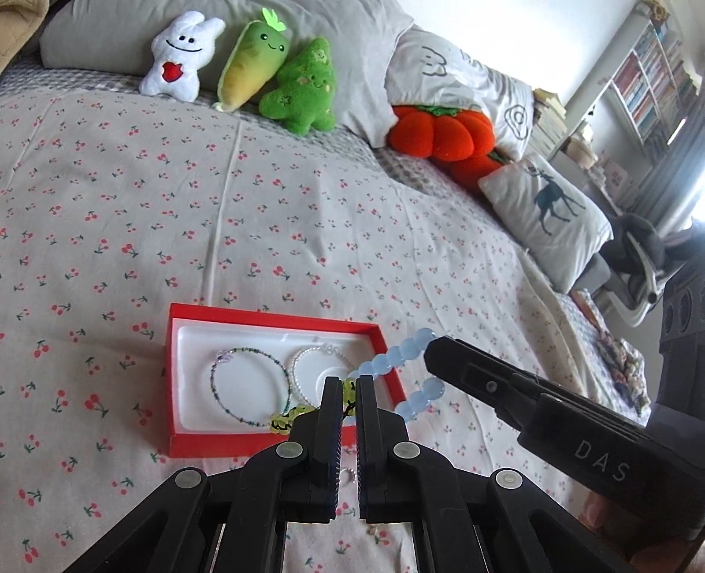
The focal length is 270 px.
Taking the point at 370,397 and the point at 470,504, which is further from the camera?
the point at 370,397

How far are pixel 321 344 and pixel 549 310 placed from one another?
515mm

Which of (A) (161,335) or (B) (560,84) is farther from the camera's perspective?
(B) (560,84)

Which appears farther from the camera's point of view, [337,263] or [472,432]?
[337,263]

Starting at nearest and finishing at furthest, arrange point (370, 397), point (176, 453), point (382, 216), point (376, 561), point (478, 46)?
point (370, 397)
point (176, 453)
point (376, 561)
point (382, 216)
point (478, 46)

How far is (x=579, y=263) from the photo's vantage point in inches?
28.77

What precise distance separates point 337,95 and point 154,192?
19.77 inches

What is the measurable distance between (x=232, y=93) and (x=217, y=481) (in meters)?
0.620

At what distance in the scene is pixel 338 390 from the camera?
0.357 ft

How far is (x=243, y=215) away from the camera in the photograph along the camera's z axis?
36.6 centimetres

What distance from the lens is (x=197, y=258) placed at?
0.962 feet

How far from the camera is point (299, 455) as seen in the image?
75 millimetres

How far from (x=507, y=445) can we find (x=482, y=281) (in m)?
0.312

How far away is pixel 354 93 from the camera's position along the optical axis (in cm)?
65.0

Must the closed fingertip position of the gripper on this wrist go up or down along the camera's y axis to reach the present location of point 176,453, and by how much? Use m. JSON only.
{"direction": "down", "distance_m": 0.067}

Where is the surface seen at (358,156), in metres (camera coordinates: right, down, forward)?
(0.013, -0.311, 0.676)

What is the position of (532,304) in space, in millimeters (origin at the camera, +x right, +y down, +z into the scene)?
(357, 15, 578)

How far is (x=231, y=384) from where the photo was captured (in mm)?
208

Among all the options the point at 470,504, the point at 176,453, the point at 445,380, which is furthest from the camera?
the point at 176,453

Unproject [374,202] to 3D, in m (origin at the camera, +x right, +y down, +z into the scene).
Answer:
(0.034, -0.149, 0.499)

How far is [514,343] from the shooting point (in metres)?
0.494

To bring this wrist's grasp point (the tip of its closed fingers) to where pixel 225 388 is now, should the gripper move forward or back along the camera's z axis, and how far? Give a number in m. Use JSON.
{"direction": "forward", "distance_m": 0.073}

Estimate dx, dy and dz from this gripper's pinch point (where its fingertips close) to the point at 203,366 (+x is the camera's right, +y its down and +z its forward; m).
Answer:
(-0.103, 0.014, 0.072)

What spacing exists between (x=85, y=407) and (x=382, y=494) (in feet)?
0.702

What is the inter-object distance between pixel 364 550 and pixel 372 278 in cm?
31.8

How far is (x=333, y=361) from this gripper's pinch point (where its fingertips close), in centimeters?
14.1

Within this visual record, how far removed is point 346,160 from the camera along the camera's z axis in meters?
0.531
